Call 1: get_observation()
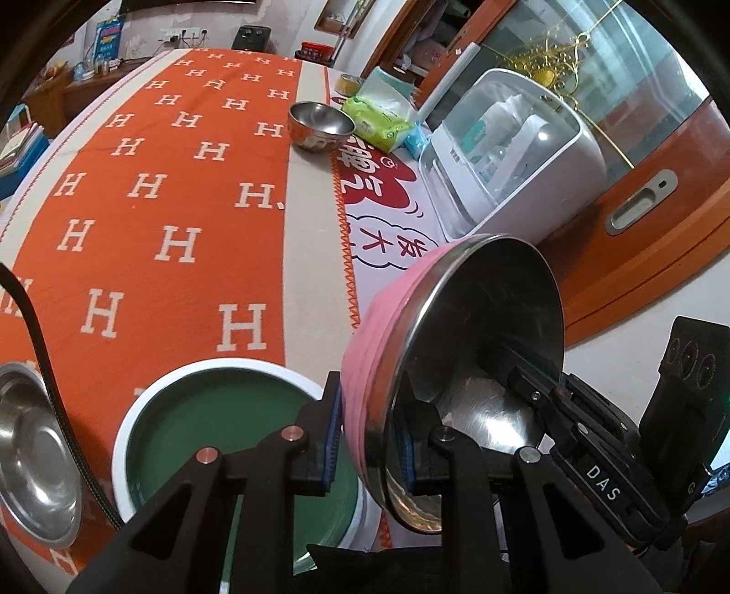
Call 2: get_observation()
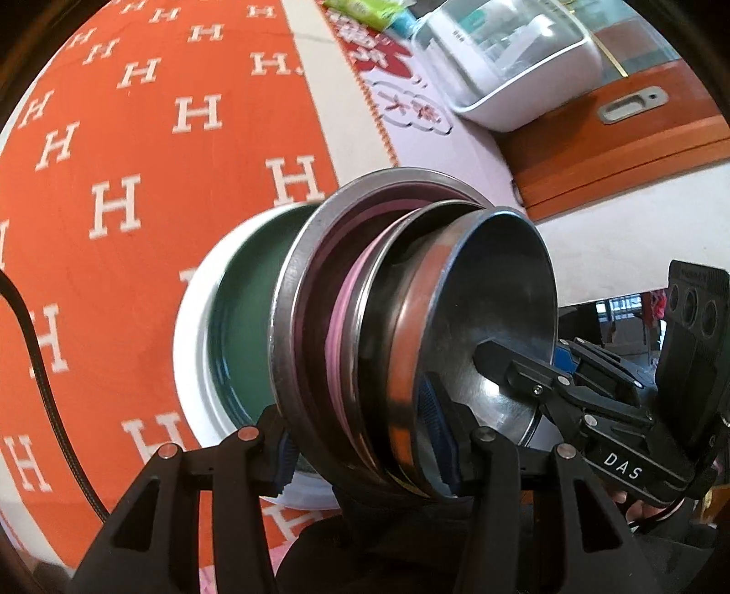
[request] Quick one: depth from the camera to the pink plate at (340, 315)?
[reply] 87 mm
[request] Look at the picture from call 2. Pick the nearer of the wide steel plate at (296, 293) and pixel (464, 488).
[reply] pixel (464, 488)
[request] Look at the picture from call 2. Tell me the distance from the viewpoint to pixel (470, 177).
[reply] 344 mm
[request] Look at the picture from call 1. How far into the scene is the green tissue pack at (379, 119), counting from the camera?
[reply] 443 mm
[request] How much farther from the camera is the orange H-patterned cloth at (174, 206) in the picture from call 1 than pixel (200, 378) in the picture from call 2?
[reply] 115 mm
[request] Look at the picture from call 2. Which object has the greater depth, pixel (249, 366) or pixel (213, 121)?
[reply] pixel (213, 121)
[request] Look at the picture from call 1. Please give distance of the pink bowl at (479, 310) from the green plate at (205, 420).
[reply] 193 mm
